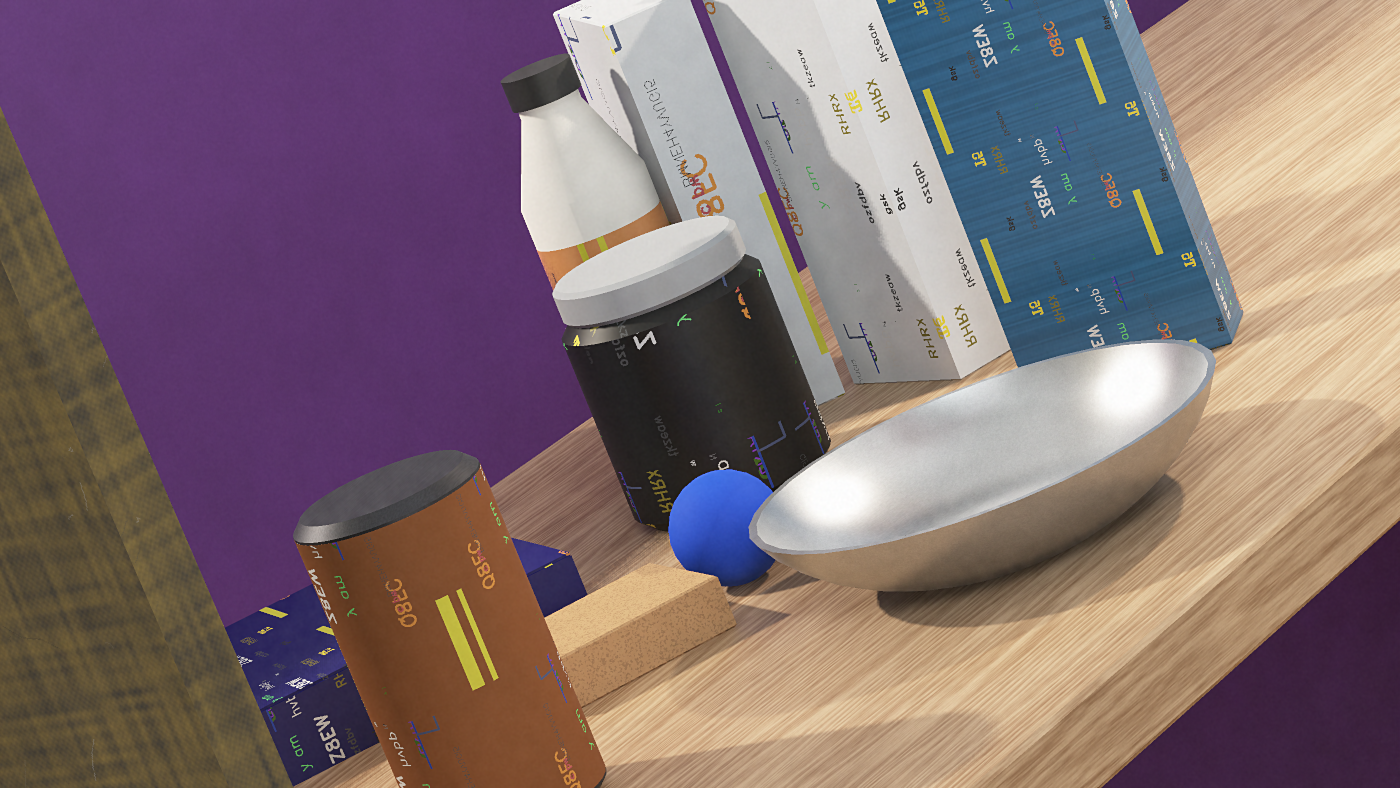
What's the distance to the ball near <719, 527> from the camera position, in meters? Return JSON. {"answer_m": 1.84}
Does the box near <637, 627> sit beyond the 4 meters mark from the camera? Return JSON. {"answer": false}
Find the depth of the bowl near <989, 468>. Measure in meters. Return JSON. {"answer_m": 1.84}
